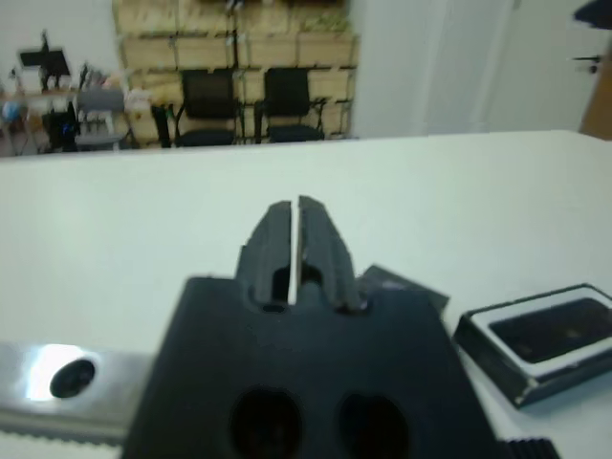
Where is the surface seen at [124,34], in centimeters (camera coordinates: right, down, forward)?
(-145.7, -171.8, 242.6)

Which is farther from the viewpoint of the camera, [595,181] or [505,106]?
[505,106]

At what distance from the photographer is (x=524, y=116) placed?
2265 mm

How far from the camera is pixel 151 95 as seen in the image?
2587 millimetres

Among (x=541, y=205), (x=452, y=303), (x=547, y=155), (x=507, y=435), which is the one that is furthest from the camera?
(x=547, y=155)

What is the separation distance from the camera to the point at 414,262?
25.4 cm

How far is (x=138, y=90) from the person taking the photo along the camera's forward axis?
2546mm

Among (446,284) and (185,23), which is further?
(185,23)

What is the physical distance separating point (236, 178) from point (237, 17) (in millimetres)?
2662

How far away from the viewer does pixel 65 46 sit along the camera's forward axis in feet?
8.42

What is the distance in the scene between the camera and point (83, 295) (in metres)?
0.23

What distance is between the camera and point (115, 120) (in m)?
2.40

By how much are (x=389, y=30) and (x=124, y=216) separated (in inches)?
110.85

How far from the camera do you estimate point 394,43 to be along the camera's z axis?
2404mm

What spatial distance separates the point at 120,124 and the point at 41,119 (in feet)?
3.73

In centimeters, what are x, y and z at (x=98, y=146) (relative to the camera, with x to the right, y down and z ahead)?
(-145.3, -63.9, 211.8)

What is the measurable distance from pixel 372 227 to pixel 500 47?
3.14m

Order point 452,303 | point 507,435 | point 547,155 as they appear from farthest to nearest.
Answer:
point 547,155, point 452,303, point 507,435

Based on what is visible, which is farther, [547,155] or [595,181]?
[547,155]

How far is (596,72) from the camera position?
170.4 cm

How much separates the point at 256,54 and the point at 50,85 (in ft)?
6.52

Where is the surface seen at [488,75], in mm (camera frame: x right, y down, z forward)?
(1762, -1403, 2496)

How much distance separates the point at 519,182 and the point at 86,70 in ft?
11.58
